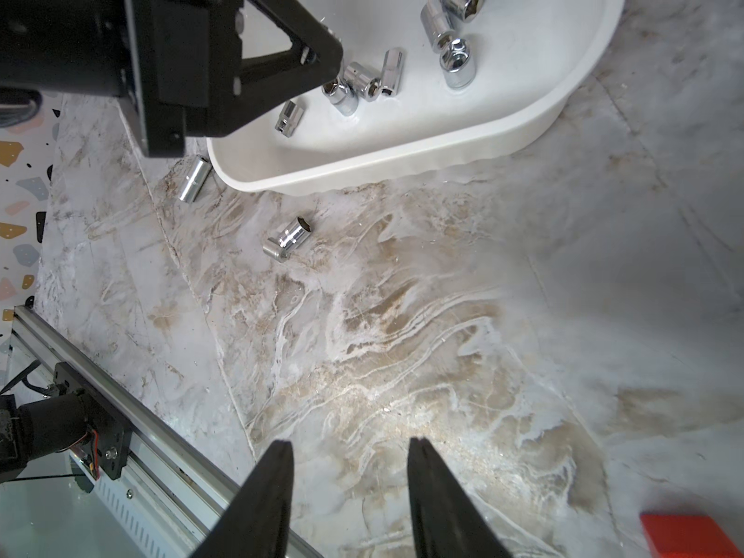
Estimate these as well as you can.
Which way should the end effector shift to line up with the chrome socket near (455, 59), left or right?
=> Right, as far as I can tell.
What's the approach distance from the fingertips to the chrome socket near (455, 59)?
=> Close to 170 millimetres.
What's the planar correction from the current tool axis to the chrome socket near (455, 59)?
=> Go 63 millimetres to the right and 114 millimetres up.
